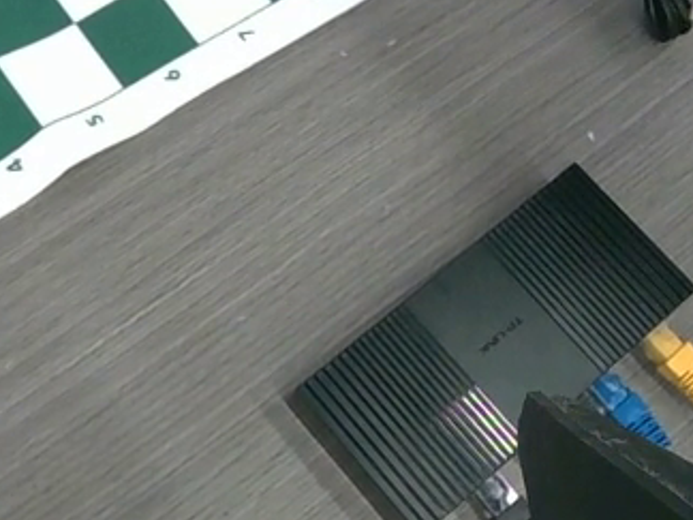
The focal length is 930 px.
Note to self: check how much farther the surface at [170, 90] is from the camera than the surface at [398, 392]. Measure in centimeters.
Answer:
About 5.5cm.
what is distance between the surface at [165, 435] and the surface at [69, 176]
Measure in centimeters.
Answer:
About 10.9cm.
How far from the camera would you say the surface at [165, 435] is? Measure in centimeters.
Answer:
About 32.7cm.
The surface at [69, 176]: less than 80cm from camera? Write 1 for yes and 0 for no.
Answer:
1
Which object lies further away from the lens, the surface at [490, 26] or the surface at [133, 463]?
Answer:
The surface at [490, 26].
Measure the surface at [398, 392] to the surface at [133, 463], straight line. Measure in centimeters.
Answer:
About 9.7cm.
